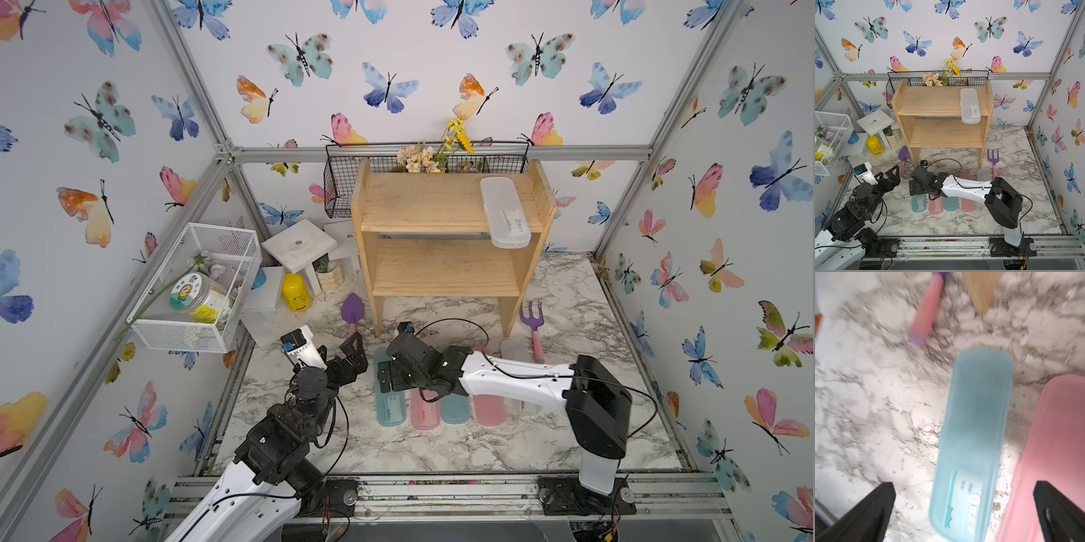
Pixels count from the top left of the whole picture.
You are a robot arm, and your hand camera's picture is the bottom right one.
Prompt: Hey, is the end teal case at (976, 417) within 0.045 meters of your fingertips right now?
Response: no

